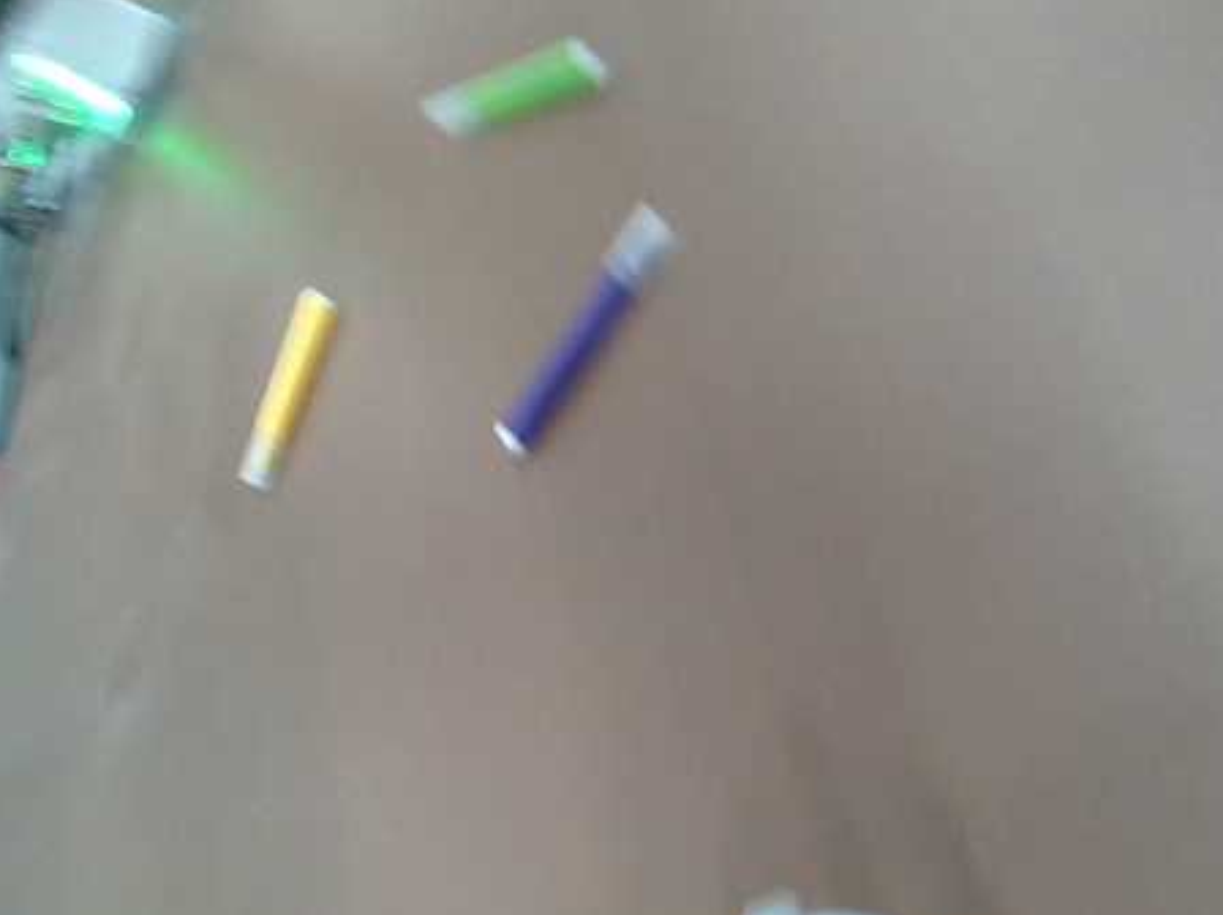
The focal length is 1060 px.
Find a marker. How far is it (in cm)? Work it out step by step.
Pixel: (646, 241)
Opposite edges: (508, 448), (661, 219)
Size in the image = sqrt((661 - 508)^2 + (448 - 219)^2) = 275 px
True size: about 13.2 cm
Distance = focal length * true size / size in the image = 1060 * 13.2 / 275 = 50.9 cm
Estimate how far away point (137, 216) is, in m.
0.903
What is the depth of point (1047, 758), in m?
0.331
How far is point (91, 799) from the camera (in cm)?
68.4
